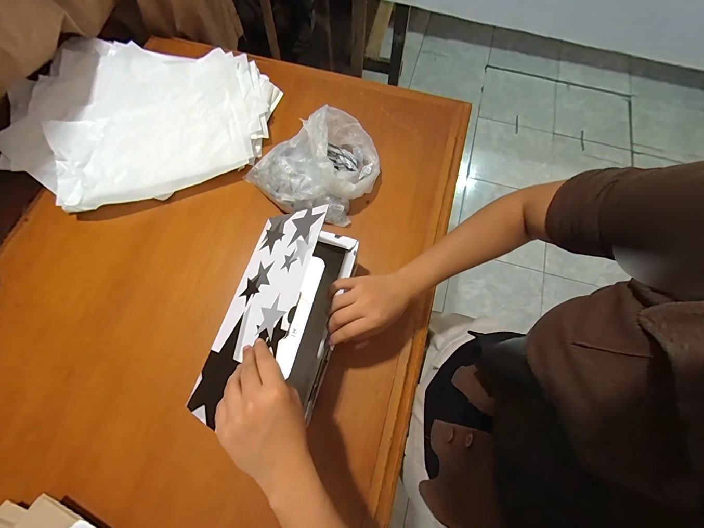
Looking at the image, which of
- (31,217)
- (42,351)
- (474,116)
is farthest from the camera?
(474,116)

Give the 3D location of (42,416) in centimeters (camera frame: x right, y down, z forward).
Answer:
(-46.3, 22.8, 45.8)

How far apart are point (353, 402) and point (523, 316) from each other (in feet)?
3.322

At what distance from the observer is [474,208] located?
4.675 feet

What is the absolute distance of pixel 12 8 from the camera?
0.475m

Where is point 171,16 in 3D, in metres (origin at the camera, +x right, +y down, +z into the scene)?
(-0.415, -0.569, 0.702)

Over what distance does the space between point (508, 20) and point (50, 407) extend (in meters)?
1.332

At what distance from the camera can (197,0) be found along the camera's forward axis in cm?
68.8

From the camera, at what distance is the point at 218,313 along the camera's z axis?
536 mm

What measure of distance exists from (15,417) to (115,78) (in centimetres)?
64.0

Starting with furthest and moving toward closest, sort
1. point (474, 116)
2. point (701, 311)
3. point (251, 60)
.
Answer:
point (474, 116) → point (251, 60) → point (701, 311)

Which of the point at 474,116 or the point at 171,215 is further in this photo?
the point at 474,116

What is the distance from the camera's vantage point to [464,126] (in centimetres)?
67.3

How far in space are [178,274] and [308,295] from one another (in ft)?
1.102

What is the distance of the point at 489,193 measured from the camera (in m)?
1.423

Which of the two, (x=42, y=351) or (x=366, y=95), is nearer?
(x=42, y=351)

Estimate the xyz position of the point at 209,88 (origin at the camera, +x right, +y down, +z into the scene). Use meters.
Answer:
(-0.300, -0.370, 0.644)

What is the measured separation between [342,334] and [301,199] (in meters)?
0.260

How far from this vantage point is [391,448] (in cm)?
46.9

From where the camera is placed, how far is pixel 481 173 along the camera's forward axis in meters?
1.454

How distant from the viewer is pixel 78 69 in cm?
64.1

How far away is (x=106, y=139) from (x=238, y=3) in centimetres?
130.0

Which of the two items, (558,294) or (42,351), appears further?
(558,294)
